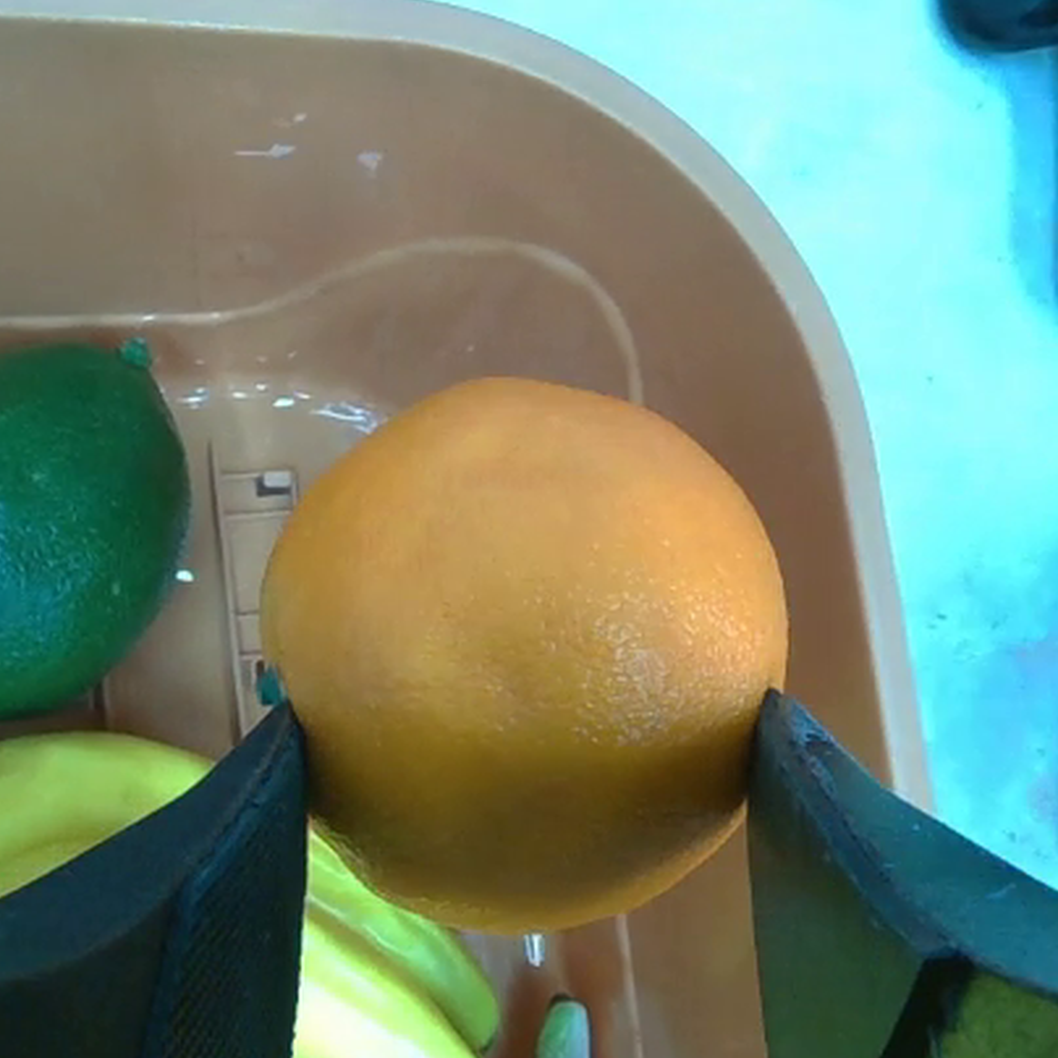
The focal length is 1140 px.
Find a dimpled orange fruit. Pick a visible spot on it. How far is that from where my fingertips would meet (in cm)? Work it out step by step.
Where the fingertips would meet: pixel (542, 727), depth ≈ 14.9 cm
Dimpled orange fruit: pixel (519, 580), depth ≈ 12.7 cm
Forward = object depth − fingertip depth = 12.7 − 14.9 = -2.2 cm
Right of the fingertips ≈ -0.3 cm
Down from the fingertips ≈ -1.9 cm
Total distance = √(forward² + right² + down²) = √((-2.2)² + (-0.3)² + (-1.9)²) = 2.9 cm
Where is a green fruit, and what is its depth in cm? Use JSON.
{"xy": [19, 498], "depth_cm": 21.9}
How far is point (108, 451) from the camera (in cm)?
22.9
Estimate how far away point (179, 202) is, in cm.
20.6
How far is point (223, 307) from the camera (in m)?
0.255
